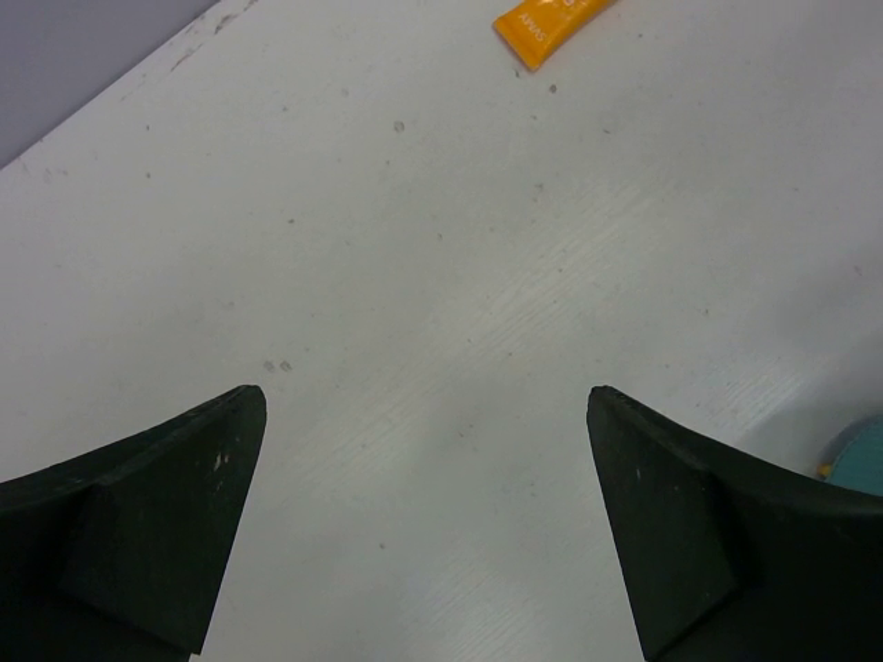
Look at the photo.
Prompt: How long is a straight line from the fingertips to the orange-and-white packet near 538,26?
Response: about 31.5 cm

